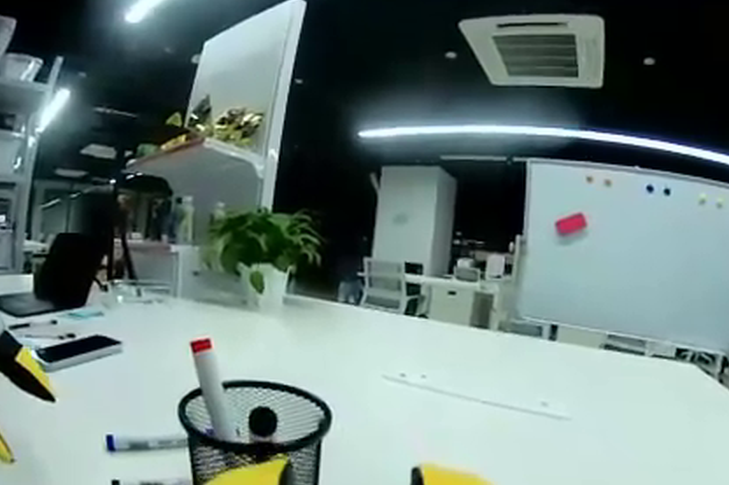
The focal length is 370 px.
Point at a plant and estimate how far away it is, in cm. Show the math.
Location: (247, 237)
Endpoints: (248, 210), (280, 270)
Size in pixels = √((280 - 248)² + (270 - 210)²) = 68 px
Physical size ≈ 20.1 cm
Depth = focal length × physical size / size in pixels = 370 × 20.1 / 68 = 109.4 cm
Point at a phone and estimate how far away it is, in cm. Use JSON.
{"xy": [88, 349], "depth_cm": 45.5}
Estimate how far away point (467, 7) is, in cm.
186.2
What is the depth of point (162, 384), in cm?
42.6
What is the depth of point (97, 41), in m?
2.185
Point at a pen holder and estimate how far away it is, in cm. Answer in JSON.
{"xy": [302, 415], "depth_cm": 22.0}
